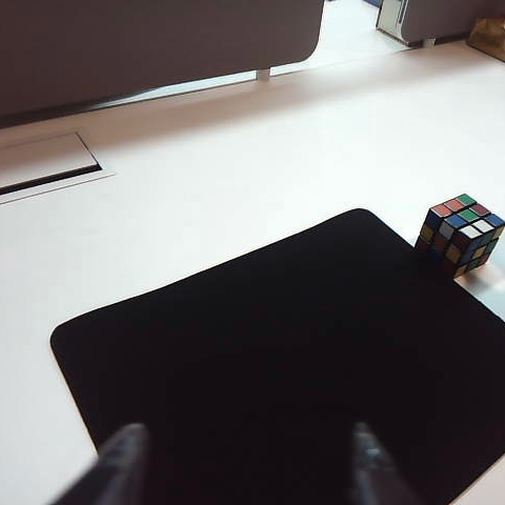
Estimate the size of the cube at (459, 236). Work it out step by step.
Actual size ~ 8.3 cm
Edges: (427, 213), (488, 257)
Size in the image = sqrt((488 - 427)**2 + (257 - 213)**2) = 75 px
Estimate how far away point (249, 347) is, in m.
0.412
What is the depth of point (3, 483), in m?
0.317
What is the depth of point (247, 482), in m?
0.332
